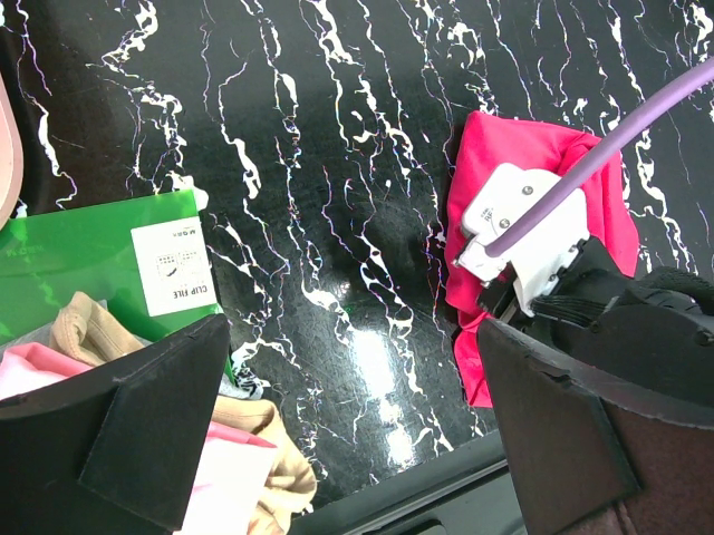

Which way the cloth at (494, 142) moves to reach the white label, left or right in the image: left.
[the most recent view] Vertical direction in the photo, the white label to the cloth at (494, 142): up.
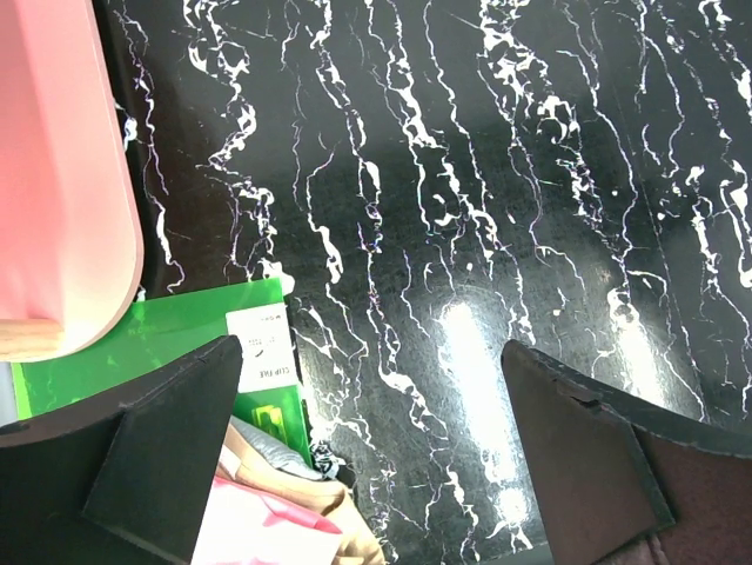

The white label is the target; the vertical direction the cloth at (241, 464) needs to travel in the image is up.
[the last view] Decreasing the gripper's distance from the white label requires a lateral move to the left.
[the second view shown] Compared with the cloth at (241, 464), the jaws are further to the right in the image.
